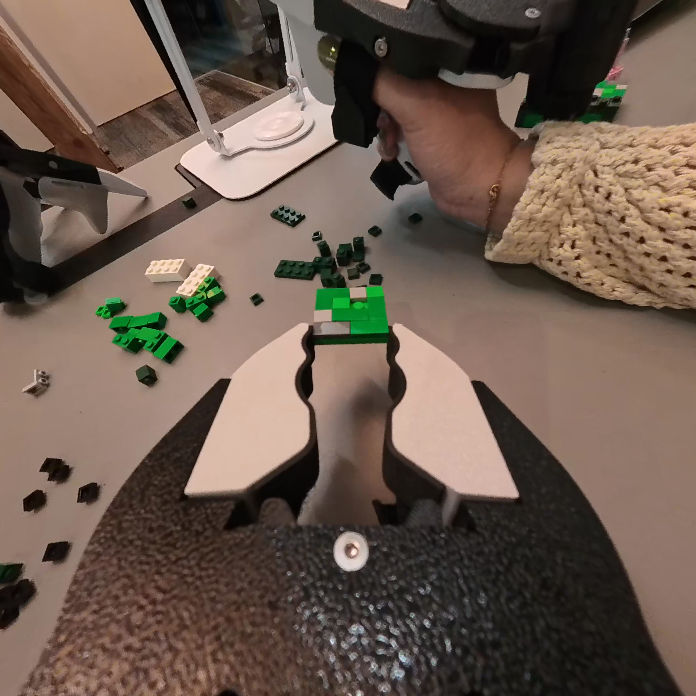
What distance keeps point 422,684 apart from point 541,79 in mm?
221

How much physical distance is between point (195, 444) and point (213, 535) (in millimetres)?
24

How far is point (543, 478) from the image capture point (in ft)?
0.215

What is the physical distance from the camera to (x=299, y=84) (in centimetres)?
36.7

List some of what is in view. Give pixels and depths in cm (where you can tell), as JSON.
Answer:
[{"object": "grey bracket", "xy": [37, 382], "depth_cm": 20.7}, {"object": "grey table", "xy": [489, 376]}, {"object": "flat green lego assembly", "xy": [357, 312], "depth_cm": 13.0}]

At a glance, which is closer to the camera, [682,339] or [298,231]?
[682,339]

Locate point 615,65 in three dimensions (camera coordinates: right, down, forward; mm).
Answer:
(280, -296, 306)

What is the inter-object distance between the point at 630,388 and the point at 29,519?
0.329m

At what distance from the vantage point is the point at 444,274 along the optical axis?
20.4cm

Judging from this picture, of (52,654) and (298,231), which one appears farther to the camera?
(298,231)

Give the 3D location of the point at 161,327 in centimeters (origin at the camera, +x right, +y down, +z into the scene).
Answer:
(-14.3, -1.6, 22.3)

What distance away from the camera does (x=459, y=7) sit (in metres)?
0.118

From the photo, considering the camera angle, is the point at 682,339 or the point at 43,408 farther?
the point at 43,408

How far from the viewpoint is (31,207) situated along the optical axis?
0.882 ft

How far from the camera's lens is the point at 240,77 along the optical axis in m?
2.635

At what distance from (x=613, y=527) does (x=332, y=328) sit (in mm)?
141

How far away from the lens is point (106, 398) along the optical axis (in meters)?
0.198

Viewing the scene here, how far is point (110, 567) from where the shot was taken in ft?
0.166
